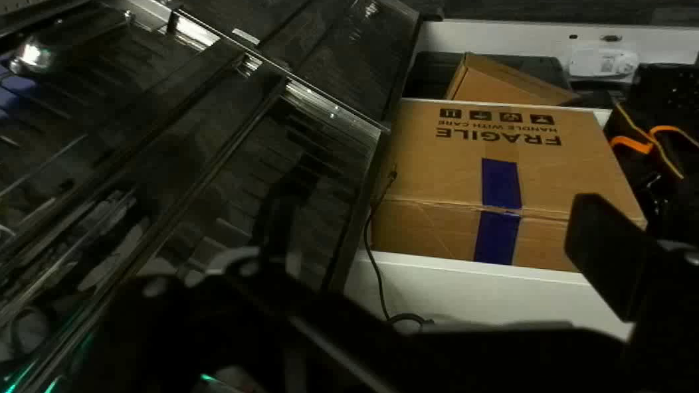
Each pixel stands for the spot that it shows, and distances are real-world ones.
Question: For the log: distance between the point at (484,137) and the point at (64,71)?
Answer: 0.541 metres

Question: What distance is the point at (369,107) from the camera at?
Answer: 0.695 metres

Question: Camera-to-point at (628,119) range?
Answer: 0.735 metres

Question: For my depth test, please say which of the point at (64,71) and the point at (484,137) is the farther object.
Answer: the point at (484,137)

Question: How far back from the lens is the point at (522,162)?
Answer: 0.668 metres

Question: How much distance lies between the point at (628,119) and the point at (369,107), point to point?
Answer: 0.399 metres

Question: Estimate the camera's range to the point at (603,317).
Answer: 0.512 metres

